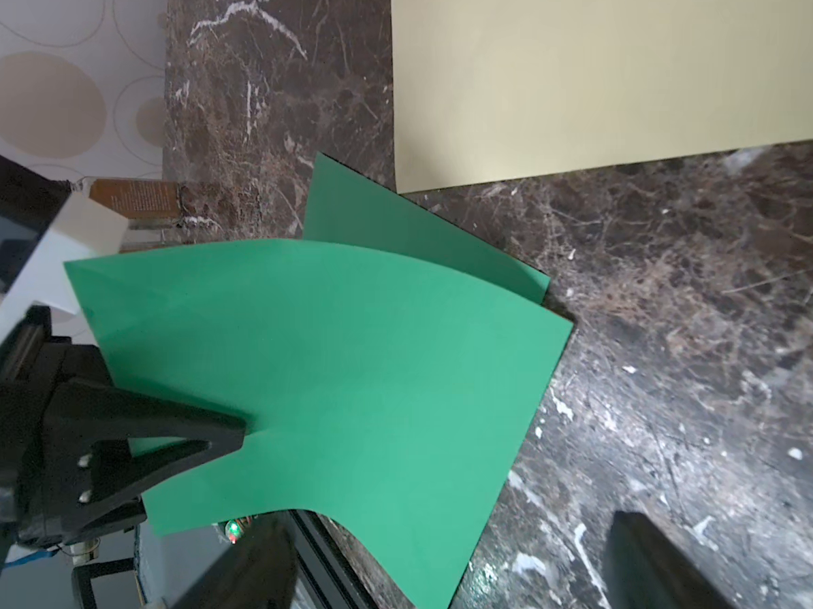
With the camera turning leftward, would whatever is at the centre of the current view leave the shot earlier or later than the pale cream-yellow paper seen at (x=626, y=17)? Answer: later
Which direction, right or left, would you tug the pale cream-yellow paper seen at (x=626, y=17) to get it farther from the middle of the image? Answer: right
